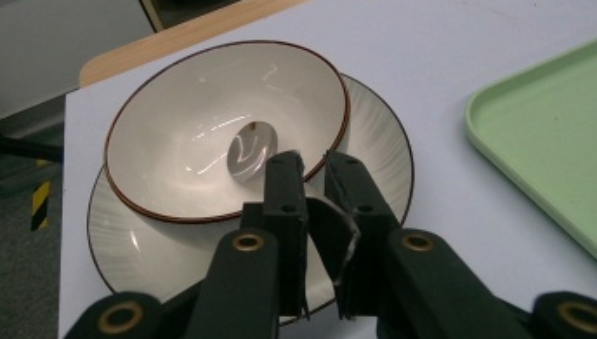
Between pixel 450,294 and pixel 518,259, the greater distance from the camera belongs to pixel 518,259.
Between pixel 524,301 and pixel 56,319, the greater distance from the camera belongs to pixel 56,319.
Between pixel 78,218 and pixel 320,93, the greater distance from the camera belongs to pixel 78,218.
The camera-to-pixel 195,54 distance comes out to 20 centimetres.
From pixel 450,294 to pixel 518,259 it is 15 centimetres.
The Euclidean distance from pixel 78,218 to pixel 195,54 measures 13 centimetres.
